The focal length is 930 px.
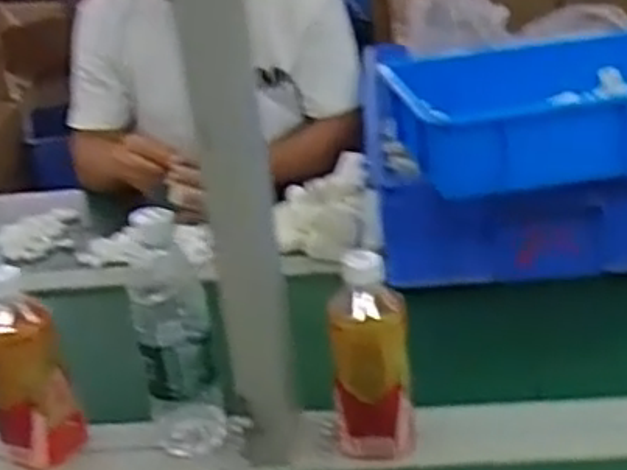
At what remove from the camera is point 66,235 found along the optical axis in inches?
52.62

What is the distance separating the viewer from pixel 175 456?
845mm

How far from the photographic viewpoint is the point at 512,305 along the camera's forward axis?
1238 mm

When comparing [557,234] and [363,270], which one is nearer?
[363,270]

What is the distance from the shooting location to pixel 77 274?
1285 mm

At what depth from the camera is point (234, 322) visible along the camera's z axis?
30.49 inches

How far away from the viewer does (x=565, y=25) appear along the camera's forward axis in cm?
139.1

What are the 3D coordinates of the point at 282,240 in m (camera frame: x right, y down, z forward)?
(-0.039, 0.007, 1.180)

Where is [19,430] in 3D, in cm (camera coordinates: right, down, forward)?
(-26.0, 17.3, 83.3)

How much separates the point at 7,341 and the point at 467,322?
637 millimetres

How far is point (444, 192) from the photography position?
3.120ft

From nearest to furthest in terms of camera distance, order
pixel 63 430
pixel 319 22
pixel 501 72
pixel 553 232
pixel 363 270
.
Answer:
pixel 363 270 < pixel 63 430 < pixel 553 232 < pixel 501 72 < pixel 319 22

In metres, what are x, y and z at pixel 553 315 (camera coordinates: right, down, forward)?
(0.326, 0.109, 1.247)

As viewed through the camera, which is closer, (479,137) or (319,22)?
(479,137)

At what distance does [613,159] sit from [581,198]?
93mm

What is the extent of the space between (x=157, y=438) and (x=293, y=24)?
813 mm

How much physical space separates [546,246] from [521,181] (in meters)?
0.135

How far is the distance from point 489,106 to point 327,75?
0.406 meters

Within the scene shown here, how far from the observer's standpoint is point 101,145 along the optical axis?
131.2cm

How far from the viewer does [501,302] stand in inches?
48.41

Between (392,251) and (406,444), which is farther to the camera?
(392,251)

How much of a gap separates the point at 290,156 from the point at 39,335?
722 mm

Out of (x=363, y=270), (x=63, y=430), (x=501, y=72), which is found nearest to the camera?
(x=363, y=270)
